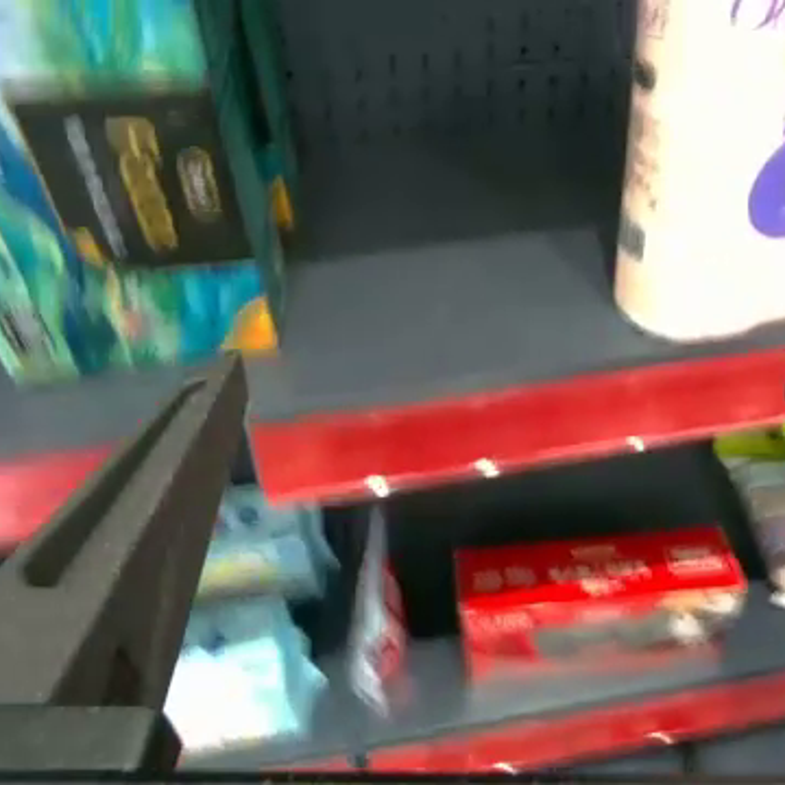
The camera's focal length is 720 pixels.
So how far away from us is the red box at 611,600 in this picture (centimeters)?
59.9
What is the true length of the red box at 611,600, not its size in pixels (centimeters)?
24.0
